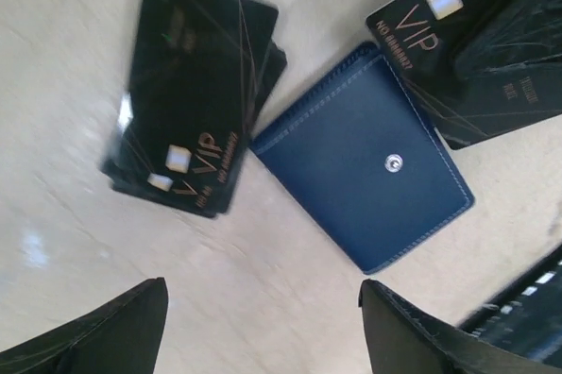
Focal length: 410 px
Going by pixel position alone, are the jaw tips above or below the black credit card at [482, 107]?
Below.
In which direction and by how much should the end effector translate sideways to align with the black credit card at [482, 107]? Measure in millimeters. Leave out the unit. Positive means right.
+91
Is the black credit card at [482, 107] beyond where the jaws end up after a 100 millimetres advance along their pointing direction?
Nope.
